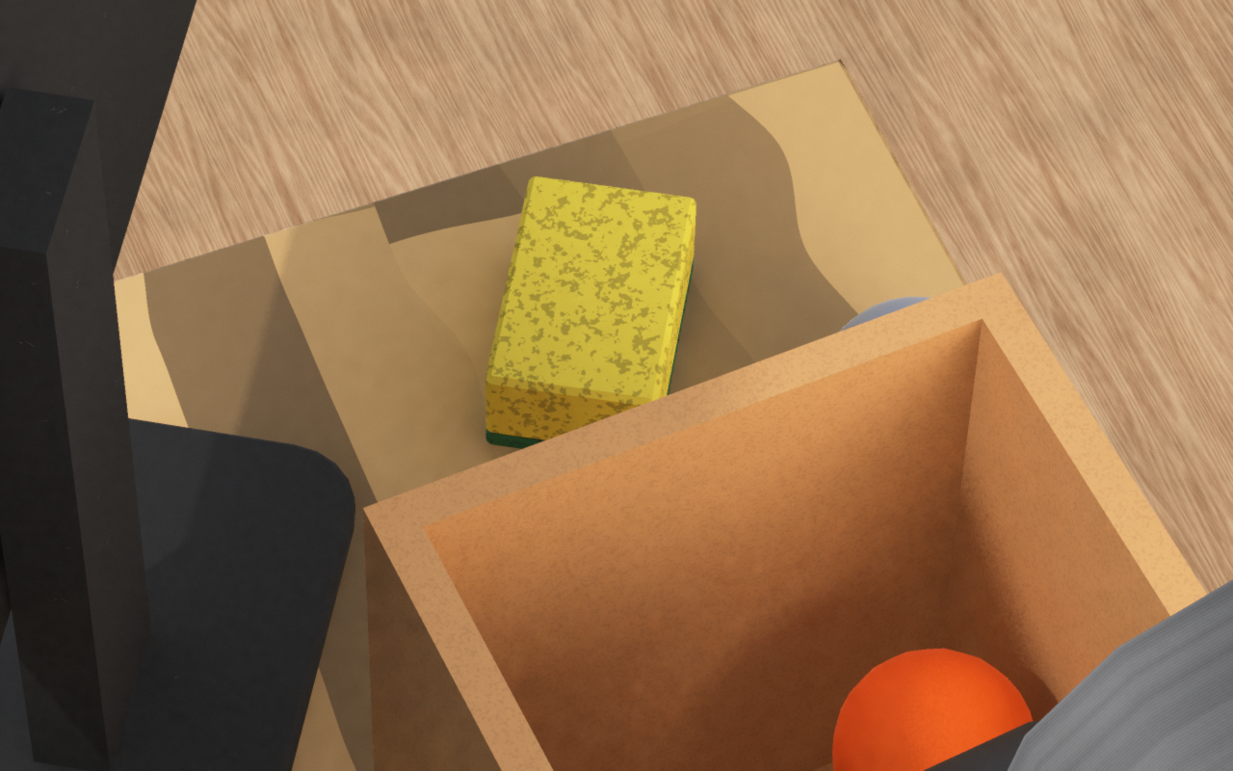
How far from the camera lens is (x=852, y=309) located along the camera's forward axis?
170.4cm

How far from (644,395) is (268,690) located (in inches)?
6.22

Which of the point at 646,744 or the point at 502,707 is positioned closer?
the point at 502,707

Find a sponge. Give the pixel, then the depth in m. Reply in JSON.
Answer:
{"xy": [588, 308], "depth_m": 1.655}

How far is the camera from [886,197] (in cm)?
173.3

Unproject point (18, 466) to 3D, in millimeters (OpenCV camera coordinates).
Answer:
(-173, 24, 1446)

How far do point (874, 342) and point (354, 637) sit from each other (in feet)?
0.895

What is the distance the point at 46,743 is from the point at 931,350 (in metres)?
0.329

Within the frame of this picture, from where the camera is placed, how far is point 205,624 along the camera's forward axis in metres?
1.612

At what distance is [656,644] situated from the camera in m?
1.486

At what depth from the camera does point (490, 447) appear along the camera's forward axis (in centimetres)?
166.7

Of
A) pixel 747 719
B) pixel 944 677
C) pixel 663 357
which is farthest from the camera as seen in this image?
pixel 663 357

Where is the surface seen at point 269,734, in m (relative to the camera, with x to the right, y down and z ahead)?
(-0.111, 0.111, 1.588)

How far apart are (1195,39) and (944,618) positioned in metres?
1.345

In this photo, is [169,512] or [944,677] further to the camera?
[169,512]

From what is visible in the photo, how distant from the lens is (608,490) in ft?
4.621

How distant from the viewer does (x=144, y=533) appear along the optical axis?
1632 mm

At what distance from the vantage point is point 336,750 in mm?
1596
